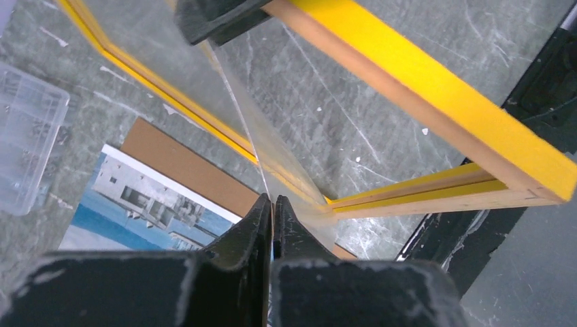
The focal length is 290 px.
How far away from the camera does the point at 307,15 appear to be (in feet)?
0.372

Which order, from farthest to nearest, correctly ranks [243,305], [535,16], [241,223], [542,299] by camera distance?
[542,299]
[535,16]
[241,223]
[243,305]

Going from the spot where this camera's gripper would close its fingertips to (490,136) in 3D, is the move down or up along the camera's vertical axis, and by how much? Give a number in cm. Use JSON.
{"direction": "up", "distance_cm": 2.9}

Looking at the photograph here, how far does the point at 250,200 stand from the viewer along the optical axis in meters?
0.454

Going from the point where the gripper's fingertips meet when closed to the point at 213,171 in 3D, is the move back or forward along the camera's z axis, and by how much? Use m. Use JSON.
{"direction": "forward", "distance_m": 0.303}

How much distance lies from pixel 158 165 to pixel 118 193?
83mm

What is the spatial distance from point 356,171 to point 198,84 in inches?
10.80

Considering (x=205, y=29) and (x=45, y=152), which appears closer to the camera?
(x=205, y=29)

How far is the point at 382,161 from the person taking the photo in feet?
1.452

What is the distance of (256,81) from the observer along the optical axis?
44.0 cm

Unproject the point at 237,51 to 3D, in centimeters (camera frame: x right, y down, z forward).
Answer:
(-7.4, -17.0, 43.7)

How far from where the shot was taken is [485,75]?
42.3 cm

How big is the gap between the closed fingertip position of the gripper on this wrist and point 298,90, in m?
0.317

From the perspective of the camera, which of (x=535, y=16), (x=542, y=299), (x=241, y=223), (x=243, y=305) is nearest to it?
(x=243, y=305)

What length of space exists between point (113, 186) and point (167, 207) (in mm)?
92

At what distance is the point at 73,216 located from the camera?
47.0 centimetres

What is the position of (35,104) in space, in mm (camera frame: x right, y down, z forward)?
(-365, -88, 420)

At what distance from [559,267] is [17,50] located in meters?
0.896

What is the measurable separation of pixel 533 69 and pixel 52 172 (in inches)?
29.20

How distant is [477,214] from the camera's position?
439mm

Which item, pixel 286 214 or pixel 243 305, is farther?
pixel 286 214

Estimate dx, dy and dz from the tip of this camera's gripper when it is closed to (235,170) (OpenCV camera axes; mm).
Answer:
(-75, -9, 306)

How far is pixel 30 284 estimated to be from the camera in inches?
1.26

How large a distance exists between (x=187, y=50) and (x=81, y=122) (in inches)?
8.10

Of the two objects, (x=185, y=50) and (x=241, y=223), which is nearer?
(x=241, y=223)

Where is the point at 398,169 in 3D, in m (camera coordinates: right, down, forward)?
(0.167, 0.006, 0.443)

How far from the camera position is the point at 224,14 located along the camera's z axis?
0.362 ft
